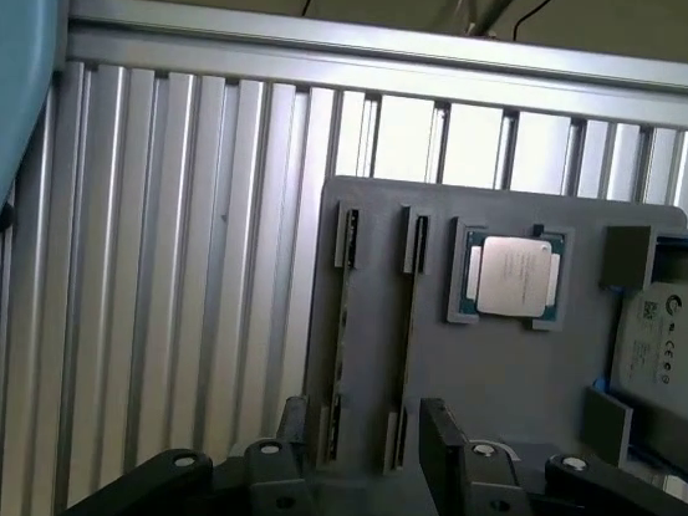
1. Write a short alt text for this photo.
Robot gripper facing computer parts in a grey holder
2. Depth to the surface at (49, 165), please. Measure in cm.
About 27.3 cm.
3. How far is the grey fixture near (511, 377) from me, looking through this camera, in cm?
28.4 cm or so.
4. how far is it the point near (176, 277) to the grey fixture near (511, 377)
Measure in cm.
Somewhere around 20.3 cm.
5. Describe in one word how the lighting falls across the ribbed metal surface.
Uneven
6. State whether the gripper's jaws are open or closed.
The gripper's jaws are open.
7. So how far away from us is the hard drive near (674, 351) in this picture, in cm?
23.6 cm or so.
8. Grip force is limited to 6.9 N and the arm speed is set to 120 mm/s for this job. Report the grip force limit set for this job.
The grip force limit is 6.9 N.
